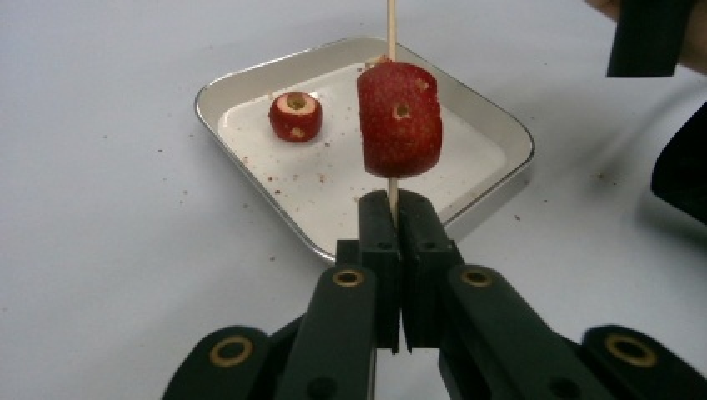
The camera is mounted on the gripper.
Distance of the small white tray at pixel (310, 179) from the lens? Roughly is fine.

19 cm

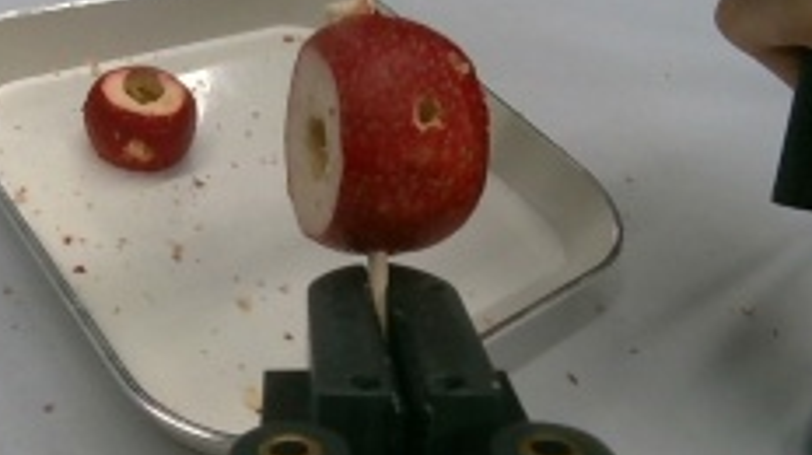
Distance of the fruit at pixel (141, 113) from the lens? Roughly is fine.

19 cm

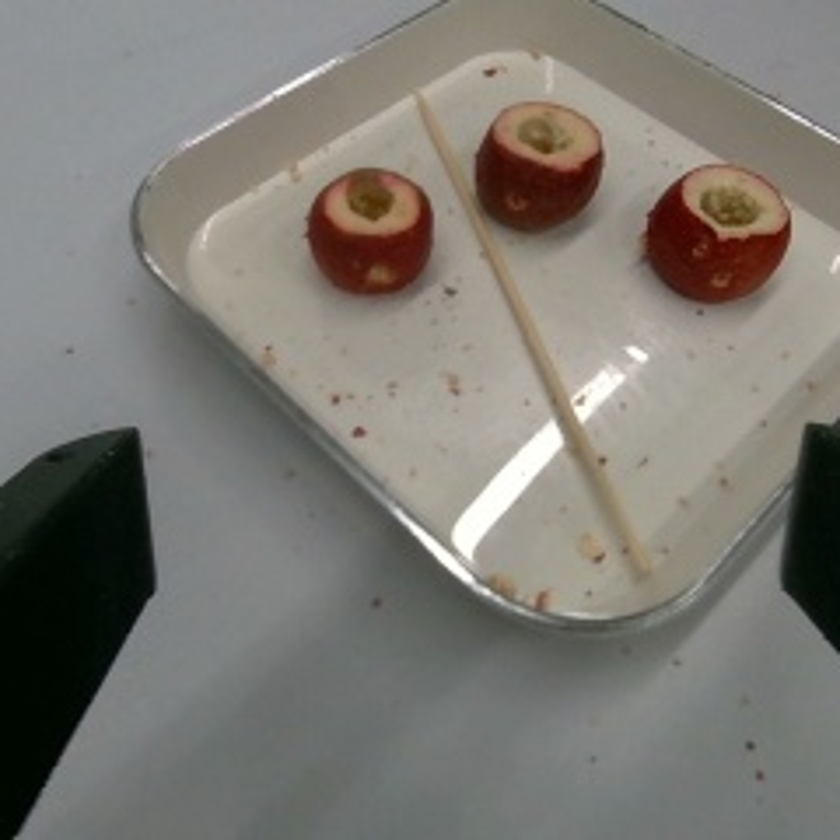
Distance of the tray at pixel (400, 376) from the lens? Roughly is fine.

17 cm

